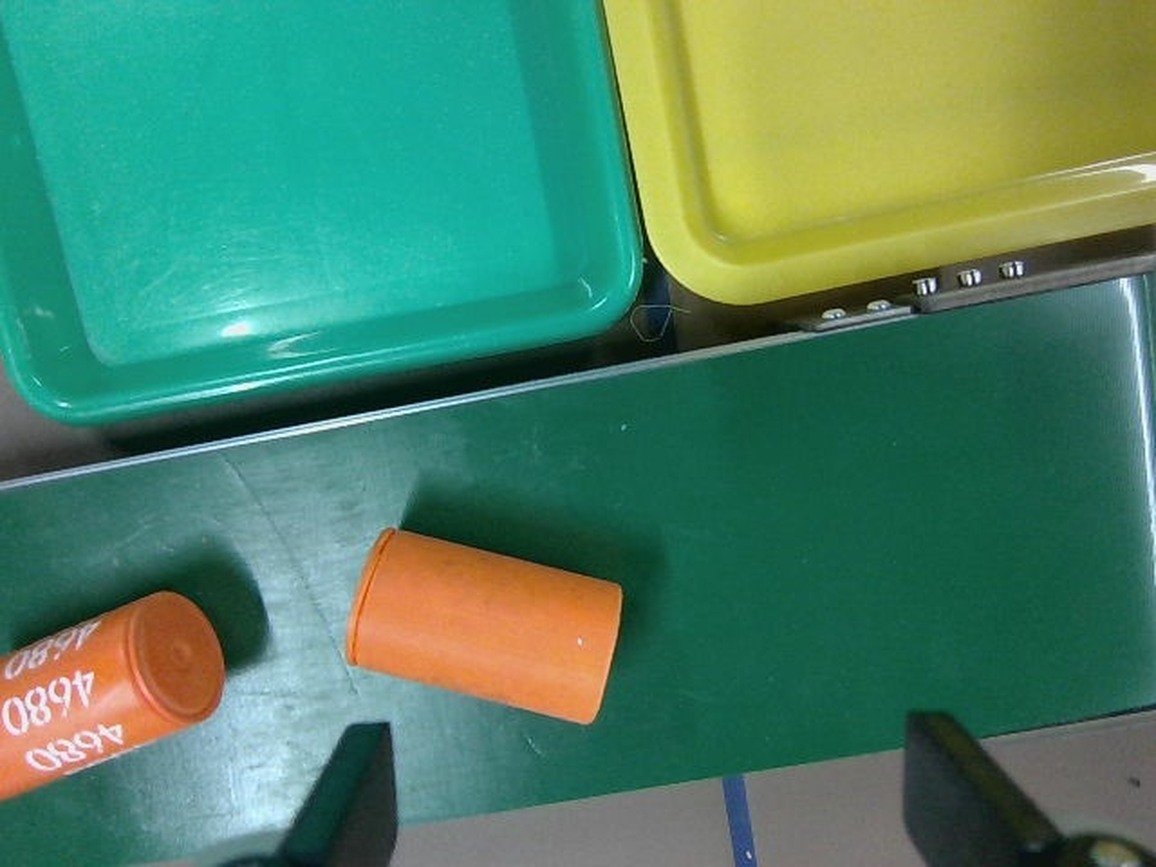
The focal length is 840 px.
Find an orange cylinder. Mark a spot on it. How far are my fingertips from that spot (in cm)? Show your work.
Where the fingertips would meet: pixel (643, 736), depth ≈ 16.0 cm
Orange cylinder: pixel (127, 678), depth ≈ 25.7 cm
Ahead = object depth − fingertip depth = 25.7 − 16.0 = 9.7 cm
Right of the fingertips ≈ -15.1 cm
Down from the fingertips ≈ 1.7 cm
Total distance = √(ahead² + right² + down²) = √(9.7² + (-15.1)² + 1.7²) = 18.0 cm
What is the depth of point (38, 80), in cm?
32.7
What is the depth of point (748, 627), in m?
0.29
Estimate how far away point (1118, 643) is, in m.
0.28
